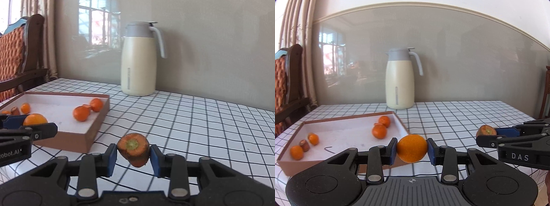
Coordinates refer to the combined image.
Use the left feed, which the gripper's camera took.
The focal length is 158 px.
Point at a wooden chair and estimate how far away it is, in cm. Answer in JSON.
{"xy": [8, 56], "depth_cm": 70.4}
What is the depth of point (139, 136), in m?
0.148
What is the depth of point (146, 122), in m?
0.403
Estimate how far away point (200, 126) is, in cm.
38.4
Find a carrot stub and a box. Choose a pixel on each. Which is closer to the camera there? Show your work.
Carrot stub: pixel (133, 153), depth ≈ 13.3 cm
Box: pixel (93, 132), depth ≈ 31.6 cm
Comparison: 13.3 < 31.6
Answer: carrot stub
